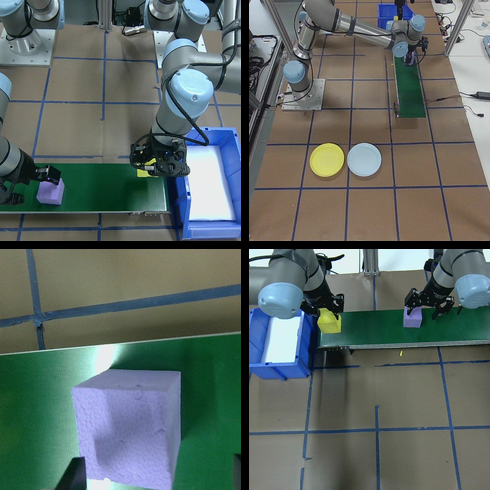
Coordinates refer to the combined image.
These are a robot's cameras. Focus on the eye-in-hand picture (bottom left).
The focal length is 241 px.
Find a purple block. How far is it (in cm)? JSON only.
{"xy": [131, 426], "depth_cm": 14.5}
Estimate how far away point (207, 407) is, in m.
0.180
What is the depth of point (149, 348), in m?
0.183
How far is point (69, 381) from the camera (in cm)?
20.3
